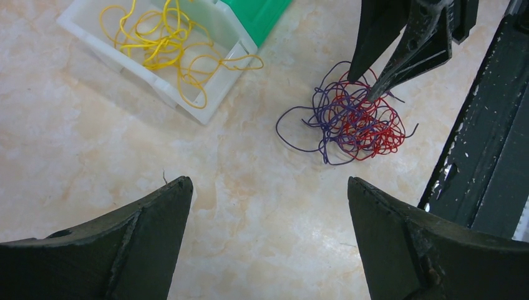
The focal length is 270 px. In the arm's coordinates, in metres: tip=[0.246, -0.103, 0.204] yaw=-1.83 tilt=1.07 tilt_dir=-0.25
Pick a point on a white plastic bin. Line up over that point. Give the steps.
White plastic bin: pixel (210, 12)
Spot straight below the gripper: (270, 196)
Error right in the picture ≈ -0.070 m
Error up in the picture ≈ 0.207 m
Picture right, in the arm's axes = (cos(yaw), sin(yaw)) = (cos(-1.83), sin(-1.83)) = (-0.256, -0.967)
Picture up, in the arm's axes = (-sin(yaw), cos(yaw)) = (0.967, -0.256)
Move = error right × picture right + error up × picture up = -0.070 × (-0.256, -0.967) + 0.207 × (0.967, -0.256) = (0.218, 0.015) m
Target = tip + move = (0.246, -0.103) + (0.218, 0.015) = (0.464, -0.088) m
Length of the move = √(0.218² + 0.015²) = 0.219 m
Already lined up (within 0.02 m)? 0.219 ≥ 0.02, so no
